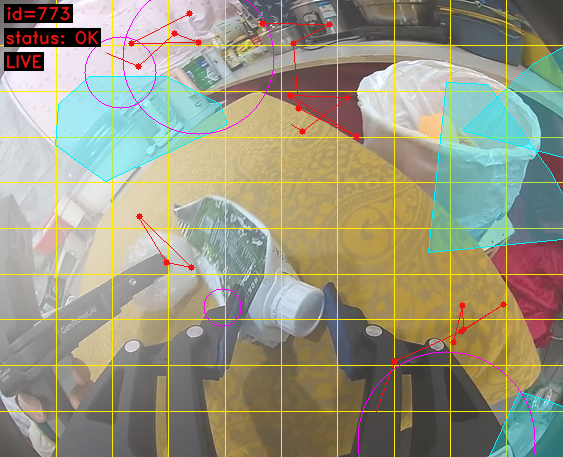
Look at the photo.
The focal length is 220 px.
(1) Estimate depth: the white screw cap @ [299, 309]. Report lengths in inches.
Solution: 4
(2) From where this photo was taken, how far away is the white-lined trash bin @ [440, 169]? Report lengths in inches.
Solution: 6
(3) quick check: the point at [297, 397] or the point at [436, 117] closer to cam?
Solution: point at [297, 397]
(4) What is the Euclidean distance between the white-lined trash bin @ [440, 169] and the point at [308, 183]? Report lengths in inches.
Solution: 5
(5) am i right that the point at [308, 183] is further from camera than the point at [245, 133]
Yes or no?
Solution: no
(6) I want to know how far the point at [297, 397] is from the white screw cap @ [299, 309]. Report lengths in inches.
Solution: 2
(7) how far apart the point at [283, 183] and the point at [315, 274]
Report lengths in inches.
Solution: 4
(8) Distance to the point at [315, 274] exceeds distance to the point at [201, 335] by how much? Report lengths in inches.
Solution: 3
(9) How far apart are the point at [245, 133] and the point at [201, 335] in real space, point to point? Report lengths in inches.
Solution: 13
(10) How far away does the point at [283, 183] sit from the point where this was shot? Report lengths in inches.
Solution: 8
